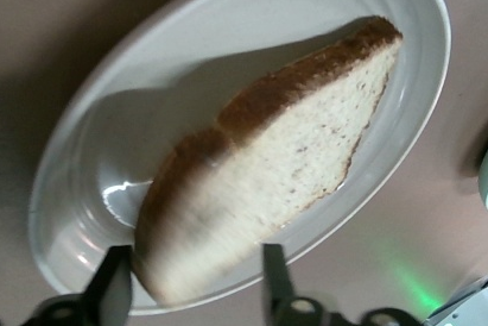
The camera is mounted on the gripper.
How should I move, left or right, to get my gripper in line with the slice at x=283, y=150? right
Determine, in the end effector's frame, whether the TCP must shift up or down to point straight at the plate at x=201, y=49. up
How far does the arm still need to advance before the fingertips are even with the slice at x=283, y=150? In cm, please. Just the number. 1.5
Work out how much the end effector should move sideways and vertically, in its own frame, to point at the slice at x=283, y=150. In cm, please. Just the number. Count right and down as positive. 3.2, -4.0
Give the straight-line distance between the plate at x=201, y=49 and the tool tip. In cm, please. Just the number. 7.9
